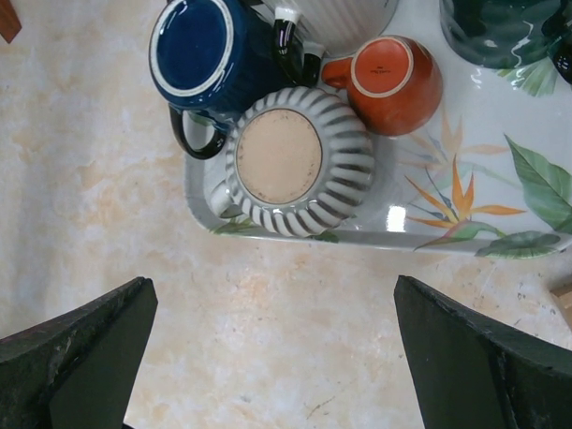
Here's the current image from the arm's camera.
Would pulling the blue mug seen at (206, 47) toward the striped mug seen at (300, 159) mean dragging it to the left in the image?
no
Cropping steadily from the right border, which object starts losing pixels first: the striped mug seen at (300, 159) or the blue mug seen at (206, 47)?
the striped mug
